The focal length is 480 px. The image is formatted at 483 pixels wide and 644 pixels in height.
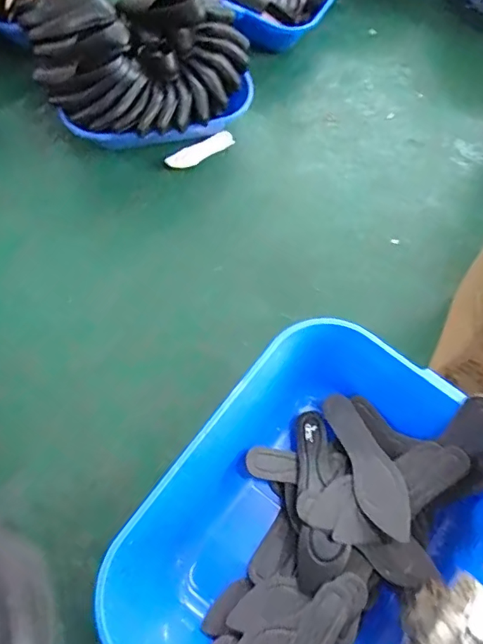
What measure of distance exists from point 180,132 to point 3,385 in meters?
0.855

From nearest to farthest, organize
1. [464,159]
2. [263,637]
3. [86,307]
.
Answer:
[263,637] < [86,307] < [464,159]

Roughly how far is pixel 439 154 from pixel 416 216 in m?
0.278

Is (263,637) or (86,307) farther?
(86,307)

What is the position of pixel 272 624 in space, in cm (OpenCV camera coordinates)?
(4.7, 45.0, 71.5)

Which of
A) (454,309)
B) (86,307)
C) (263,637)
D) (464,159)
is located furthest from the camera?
(464,159)

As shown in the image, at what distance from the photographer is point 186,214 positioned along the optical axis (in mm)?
1426

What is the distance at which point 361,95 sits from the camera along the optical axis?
1623 millimetres

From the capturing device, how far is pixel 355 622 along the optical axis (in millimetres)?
722

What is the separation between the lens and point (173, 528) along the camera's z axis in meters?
0.747

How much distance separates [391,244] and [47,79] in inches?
41.76

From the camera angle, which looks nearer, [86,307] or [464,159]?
[86,307]

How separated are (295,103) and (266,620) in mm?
1470

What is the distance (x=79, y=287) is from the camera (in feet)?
4.392

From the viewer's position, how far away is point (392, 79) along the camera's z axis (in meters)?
1.645

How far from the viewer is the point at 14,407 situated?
1.270 m

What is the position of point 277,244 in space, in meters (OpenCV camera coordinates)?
(0.105, -0.229, 1.418)

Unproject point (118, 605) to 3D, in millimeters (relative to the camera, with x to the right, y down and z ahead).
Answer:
(-167, 383, 651)

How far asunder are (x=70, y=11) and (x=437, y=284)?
1.202 m

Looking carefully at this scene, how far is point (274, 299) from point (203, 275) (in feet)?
0.709

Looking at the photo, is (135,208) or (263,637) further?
(135,208)

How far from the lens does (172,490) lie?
71.0 centimetres

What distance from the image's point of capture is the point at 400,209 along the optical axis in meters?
1.466
